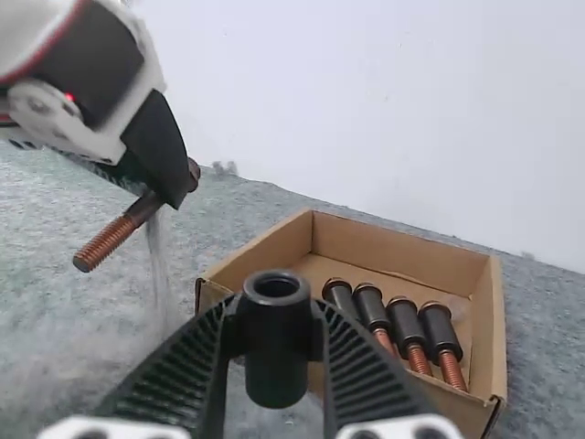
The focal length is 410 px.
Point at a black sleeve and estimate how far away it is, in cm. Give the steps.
Location: (274, 340)
Endpoints: (274, 270), (274, 408)
Apparent size = 408 - 270 = 138 px
True size ≈ 3.9 cm
Distance = focal length · true size / apparent size = 410 · 3.9 / 138 = 11.6 cm
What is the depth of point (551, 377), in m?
0.254
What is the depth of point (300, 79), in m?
0.486
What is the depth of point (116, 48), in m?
0.124
